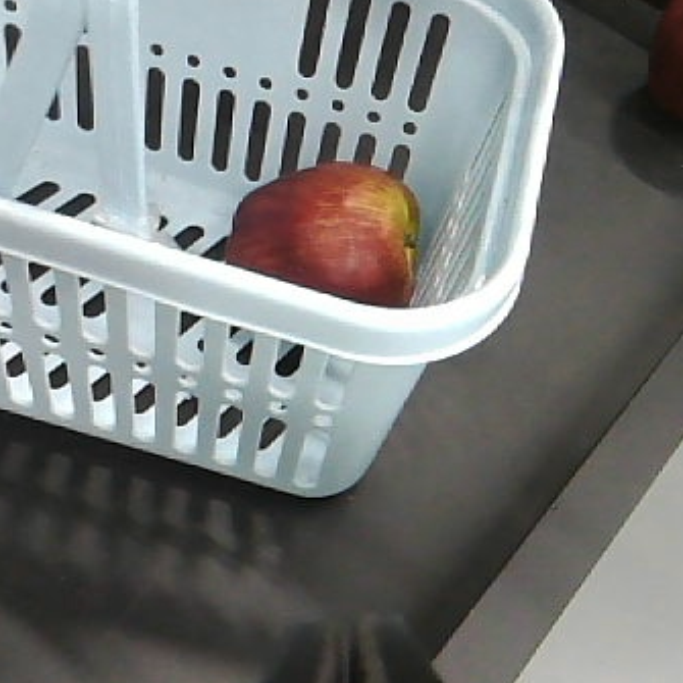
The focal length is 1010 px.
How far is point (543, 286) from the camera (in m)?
0.506
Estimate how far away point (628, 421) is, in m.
0.380
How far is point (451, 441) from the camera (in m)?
0.444
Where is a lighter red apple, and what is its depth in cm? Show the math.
Position in the image: (333, 229)
Opposite edges: (242, 200), (417, 248)
Size in the image = √((417 − 242)² + (248 − 200)²) = 181 px
True size ≈ 7.5 cm
Depth = focal length × true size / size in the image = 1010 × 7.5 / 181 = 41.9 cm
